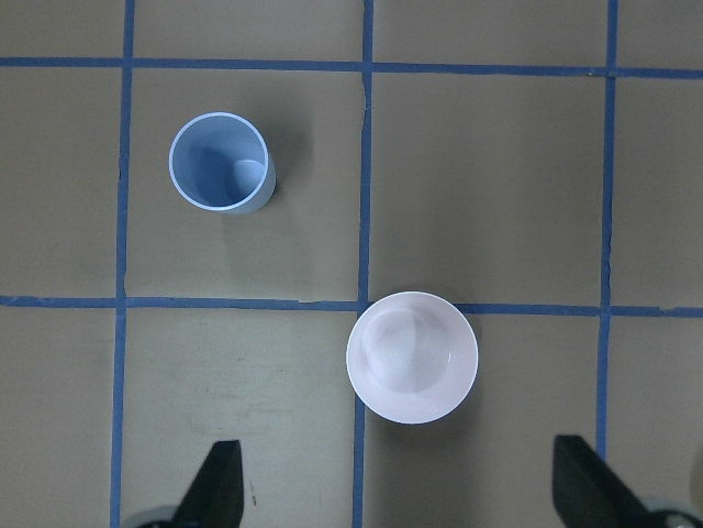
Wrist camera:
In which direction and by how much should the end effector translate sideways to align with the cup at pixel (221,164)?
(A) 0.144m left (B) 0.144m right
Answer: (A)
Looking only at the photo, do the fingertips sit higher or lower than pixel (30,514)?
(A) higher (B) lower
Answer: (A)
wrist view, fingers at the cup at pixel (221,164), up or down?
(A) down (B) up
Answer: (B)
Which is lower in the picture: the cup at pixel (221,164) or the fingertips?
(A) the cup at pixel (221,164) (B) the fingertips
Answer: (B)
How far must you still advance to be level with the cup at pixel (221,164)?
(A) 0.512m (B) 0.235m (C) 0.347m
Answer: (C)
